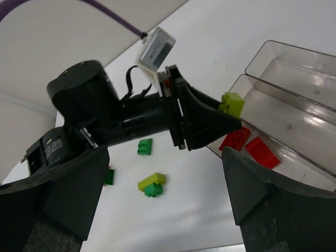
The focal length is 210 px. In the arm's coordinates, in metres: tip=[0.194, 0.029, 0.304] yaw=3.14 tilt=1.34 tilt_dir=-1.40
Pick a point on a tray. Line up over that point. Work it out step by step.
Tray: at (294, 69)
Spot straight below the gripper: (269, 188)
Gap right in the picture ≈ 0.087 m
Gap up in the picture ≈ 0.221 m
Picture right, in the arm's axes = (cos(yaw), sin(yaw)) = (cos(3.14), sin(3.14)) = (-1.000, 0.002)
Picture up, in the arm's axes = (-sin(yaw), cos(yaw)) = (-0.002, -1.000)
Move = gap right * picture right + gap up * picture up = 0.087 * (-1.000, 0.002) + 0.221 * (-0.002, -1.000) = (-0.087, -0.221) m
New position = tip + move = (0.194, 0.029) + (-0.087, -0.221) = (0.107, -0.192) m
Distance to move = sqrt((-0.087)^2 + (-0.221)^2) = 0.238 m
Lined up before the move (within 0.02 m)? 0.238 >= 0.02, so no
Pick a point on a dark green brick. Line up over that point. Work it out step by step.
Dark green brick: at (144, 146)
Spot straight below the gripper: (269, 188)
Gap right in the picture ≈ -0.287 m
Gap up in the picture ≈ 0.126 m
Picture right, in the arm's axes = (cos(yaw), sin(yaw)) = (cos(3.14), sin(3.14)) = (-1.000, 0.002)
Picture up, in the arm's axes = (-sin(yaw), cos(yaw)) = (-0.002, -1.000)
Move = gap right * picture right + gap up * picture up = -0.287 * (-1.000, 0.002) + 0.126 * (-0.002, -1.000) = (0.287, -0.127) m
New position = tip + move = (0.194, 0.029) + (0.287, -0.127) = (0.481, -0.098) m
Distance to move = sqrt(0.287^2 + (-0.127)^2) = 0.314 m
Lined up before the move (within 0.02 m)? 0.314 >= 0.02, so no
